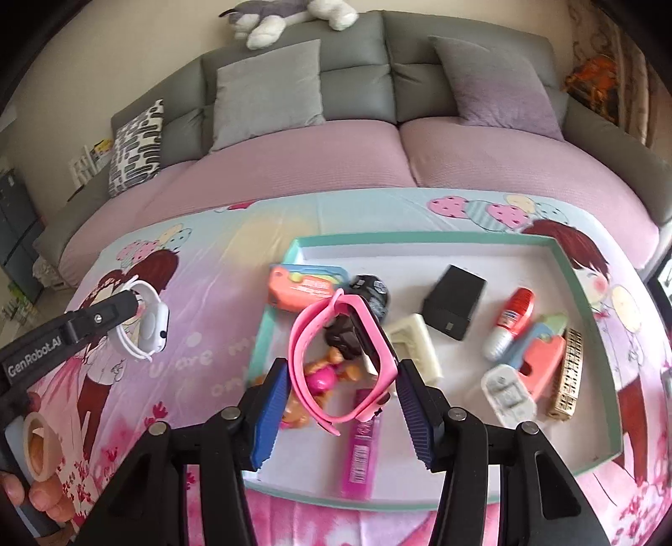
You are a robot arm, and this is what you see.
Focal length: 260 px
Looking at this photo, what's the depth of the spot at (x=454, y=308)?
Somewhere near 18.1 cm.

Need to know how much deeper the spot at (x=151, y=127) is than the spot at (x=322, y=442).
Around 53.0 cm deeper.

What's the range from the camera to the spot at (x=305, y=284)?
It's 20.7 cm away.

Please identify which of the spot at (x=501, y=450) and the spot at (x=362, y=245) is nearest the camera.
Pretty sure it's the spot at (x=501, y=450).

